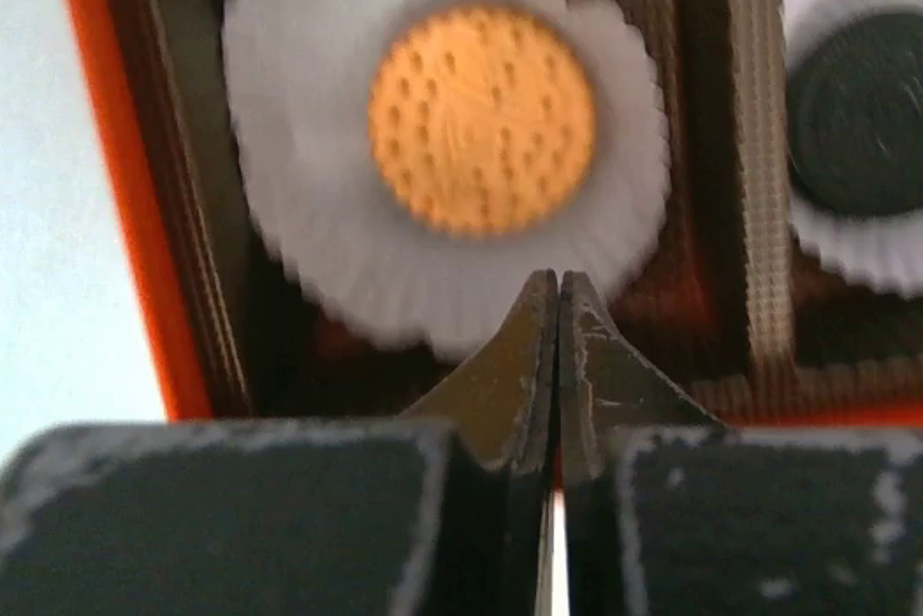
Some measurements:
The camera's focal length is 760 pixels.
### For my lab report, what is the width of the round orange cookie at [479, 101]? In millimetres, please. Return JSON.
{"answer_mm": 47}

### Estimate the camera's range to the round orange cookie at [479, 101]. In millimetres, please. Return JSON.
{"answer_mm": 158}

